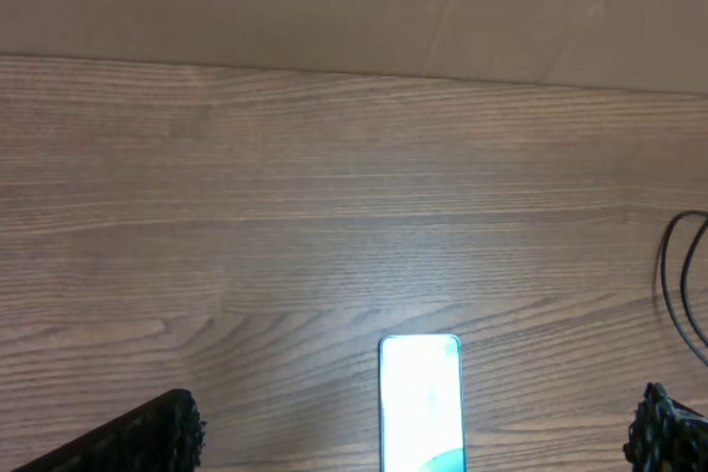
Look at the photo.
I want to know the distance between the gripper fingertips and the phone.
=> roughly 0.334 metres
